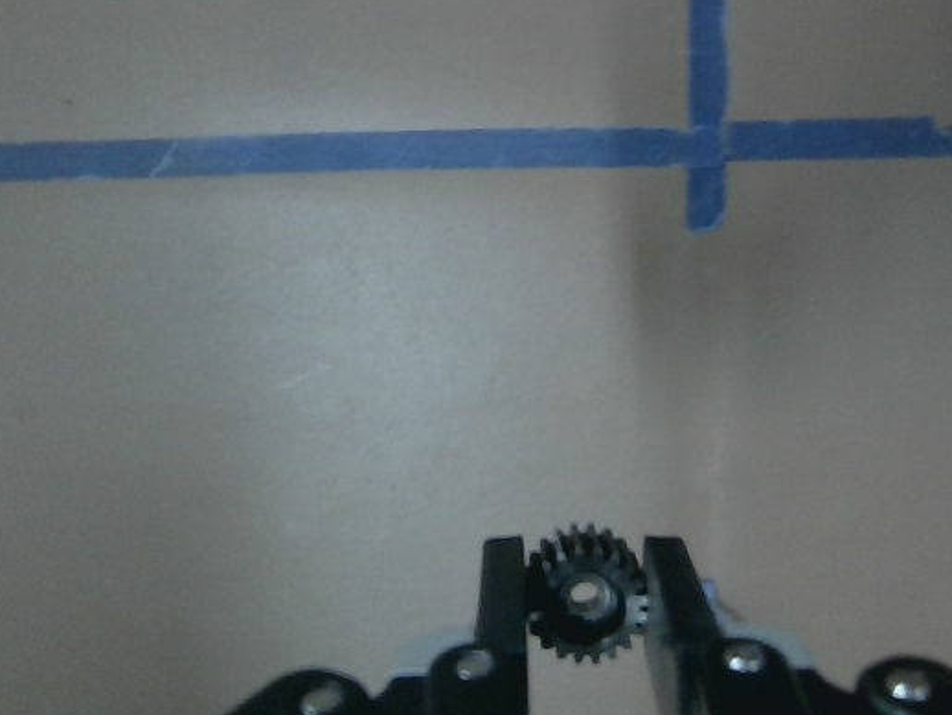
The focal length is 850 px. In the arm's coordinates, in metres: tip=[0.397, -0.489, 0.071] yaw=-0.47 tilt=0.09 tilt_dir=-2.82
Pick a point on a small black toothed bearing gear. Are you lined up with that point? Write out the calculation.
Small black toothed bearing gear: at (587, 585)
Spot straight below the gripper: (583, 590)
Offset right in the picture: about 0.000 m
Offset up in the picture: about 0.001 m
Picture right, in the arm's axes = (cos(yaw), sin(yaw)) = (cos(-0.47), sin(-0.47)) = (0.892, -0.453)
Picture up, in the arm's axes = (-sin(yaw), cos(yaw)) = (0.453, 0.892)
Move = offset right * picture right + offset up * picture up = 0.000 * (0.892, -0.453) + 0.001 * (0.453, 0.892) = (0.000, 0.001) m
New position = tip + move = (0.397, -0.489) + (0.000, 0.001) = (0.397, -0.488) m
Length of the move = sqrt(0.000^2 + 0.001^2) = 0.001 m
Lined up (within 0.02 m)? 0.001 < 0.02, so yes
